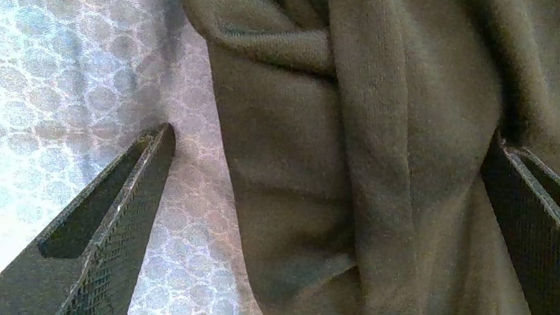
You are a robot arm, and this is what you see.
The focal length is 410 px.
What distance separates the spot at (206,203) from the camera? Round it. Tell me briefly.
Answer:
Around 0.11 m.
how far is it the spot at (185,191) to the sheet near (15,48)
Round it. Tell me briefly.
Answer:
Looks like 0.05 m.
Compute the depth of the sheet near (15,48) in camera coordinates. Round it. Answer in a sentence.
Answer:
I'd say 0.09 m.
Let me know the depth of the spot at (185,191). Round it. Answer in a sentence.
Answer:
That's 0.11 m.
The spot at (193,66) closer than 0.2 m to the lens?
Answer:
yes
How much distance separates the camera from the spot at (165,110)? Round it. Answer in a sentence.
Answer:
It's 0.10 m away.
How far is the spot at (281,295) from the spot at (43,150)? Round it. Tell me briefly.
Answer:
About 0.07 m apart.
